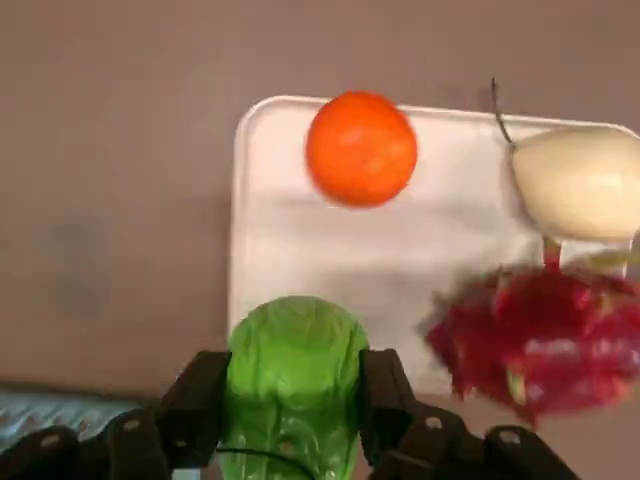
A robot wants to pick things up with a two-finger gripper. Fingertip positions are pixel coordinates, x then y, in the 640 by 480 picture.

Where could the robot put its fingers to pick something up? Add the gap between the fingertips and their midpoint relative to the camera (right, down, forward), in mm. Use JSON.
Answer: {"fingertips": [[321, 92], [393, 211]], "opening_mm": 90, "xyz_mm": [23, -59, 253]}

